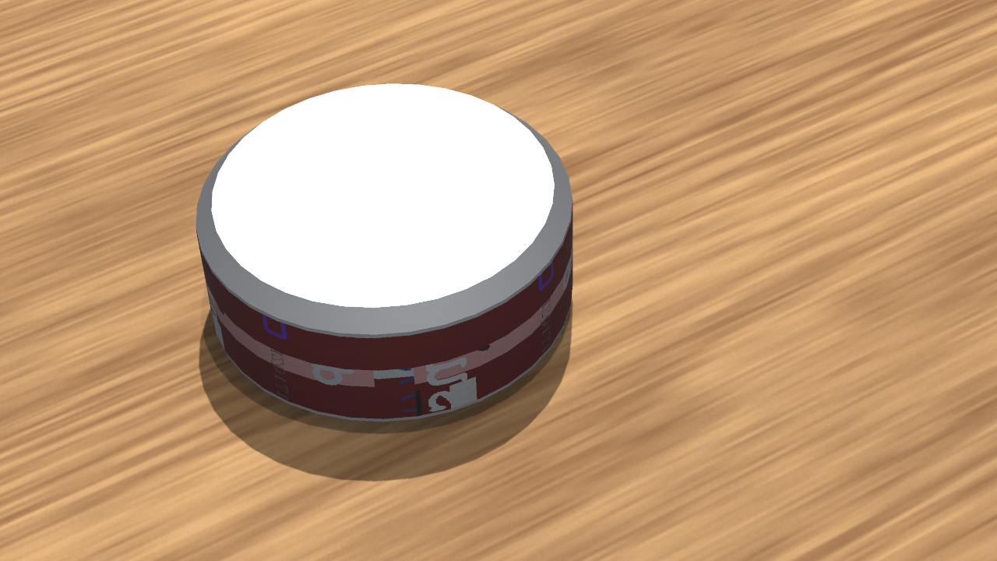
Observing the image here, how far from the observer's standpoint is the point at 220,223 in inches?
16.37

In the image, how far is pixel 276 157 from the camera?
0.432m

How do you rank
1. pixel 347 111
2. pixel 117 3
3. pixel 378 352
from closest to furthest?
1. pixel 378 352
2. pixel 347 111
3. pixel 117 3

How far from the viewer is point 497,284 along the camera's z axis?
40.1 cm

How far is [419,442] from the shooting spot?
414 mm

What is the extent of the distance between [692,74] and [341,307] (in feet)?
0.504

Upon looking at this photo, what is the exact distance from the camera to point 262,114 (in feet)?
1.642

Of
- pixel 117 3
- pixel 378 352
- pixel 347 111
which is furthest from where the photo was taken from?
pixel 117 3

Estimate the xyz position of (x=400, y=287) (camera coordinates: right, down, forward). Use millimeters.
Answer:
(-21, 2, 399)

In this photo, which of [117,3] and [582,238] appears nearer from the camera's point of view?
[582,238]

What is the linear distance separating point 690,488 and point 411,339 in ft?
0.222

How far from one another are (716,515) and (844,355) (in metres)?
0.057

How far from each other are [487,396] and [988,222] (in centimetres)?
13.6

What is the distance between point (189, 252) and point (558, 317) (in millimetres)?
97

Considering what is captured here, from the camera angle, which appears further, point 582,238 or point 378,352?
point 582,238

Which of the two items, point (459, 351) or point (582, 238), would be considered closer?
point (459, 351)

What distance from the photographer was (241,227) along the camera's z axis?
415mm

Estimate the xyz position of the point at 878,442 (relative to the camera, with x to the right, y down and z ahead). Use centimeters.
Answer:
(8.3, 3.5, 41.0)

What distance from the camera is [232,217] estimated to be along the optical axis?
417 millimetres

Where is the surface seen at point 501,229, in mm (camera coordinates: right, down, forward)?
(1, -11, 412)

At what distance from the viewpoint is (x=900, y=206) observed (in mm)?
466

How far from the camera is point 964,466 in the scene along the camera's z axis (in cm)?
40.5
